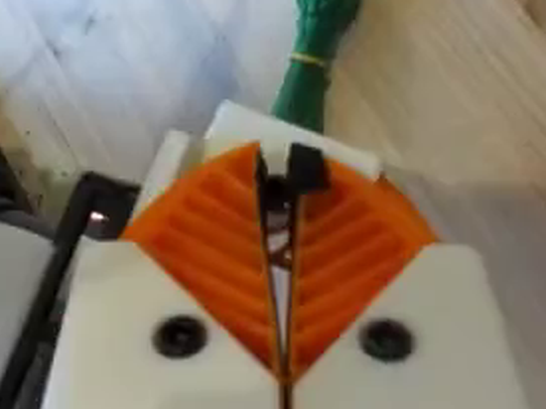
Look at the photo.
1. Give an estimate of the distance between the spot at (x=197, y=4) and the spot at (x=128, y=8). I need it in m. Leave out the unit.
0.044
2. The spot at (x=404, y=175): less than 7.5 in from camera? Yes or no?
no
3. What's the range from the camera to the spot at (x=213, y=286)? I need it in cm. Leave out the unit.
15.7
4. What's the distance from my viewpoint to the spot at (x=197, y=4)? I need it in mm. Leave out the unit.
416
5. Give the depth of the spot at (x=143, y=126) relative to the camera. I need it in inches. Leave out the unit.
16.5
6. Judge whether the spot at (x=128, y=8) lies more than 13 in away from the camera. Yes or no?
yes
